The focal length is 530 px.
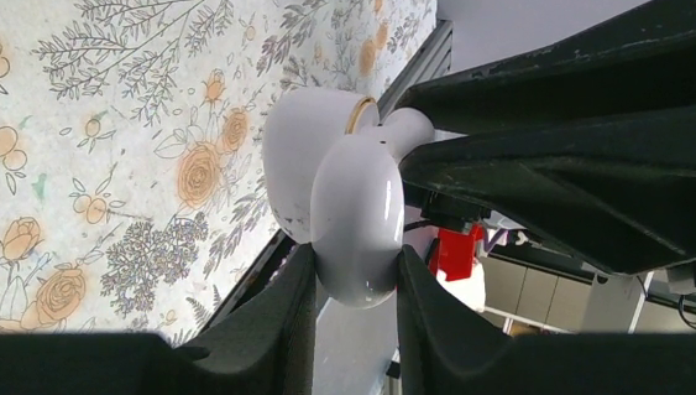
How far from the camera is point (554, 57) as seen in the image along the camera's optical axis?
12.8cm

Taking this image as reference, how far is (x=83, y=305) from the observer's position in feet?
0.899

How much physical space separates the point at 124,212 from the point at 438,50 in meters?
0.580

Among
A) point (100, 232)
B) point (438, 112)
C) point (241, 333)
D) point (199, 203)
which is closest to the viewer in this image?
point (241, 333)

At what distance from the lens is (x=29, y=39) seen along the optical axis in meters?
0.214

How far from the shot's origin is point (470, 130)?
0.155m

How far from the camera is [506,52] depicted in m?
0.795

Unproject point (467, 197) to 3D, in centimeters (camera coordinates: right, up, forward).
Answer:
(3.3, 0.0, 14.7)

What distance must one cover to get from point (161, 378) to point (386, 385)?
95.9 cm

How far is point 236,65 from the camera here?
13.43 inches

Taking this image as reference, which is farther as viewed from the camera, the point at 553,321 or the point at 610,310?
the point at 553,321

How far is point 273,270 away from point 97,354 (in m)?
0.434

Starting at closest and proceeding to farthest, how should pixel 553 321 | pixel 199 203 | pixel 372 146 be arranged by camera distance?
pixel 372 146 → pixel 199 203 → pixel 553 321

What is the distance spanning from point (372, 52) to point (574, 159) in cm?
44.9

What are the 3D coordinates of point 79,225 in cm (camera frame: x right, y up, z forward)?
(-12.9, -1.3, 26.0)

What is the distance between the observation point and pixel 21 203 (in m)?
0.229

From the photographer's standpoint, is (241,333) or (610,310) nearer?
(241,333)

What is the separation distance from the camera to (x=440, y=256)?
1044 millimetres

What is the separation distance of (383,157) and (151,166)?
20.7cm

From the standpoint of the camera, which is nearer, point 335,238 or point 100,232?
point 335,238

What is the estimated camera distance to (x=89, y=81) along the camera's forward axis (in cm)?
24.5

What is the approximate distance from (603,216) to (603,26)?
0.053m

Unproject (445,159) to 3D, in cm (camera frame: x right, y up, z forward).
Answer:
(2.4, 1.0, 13.1)
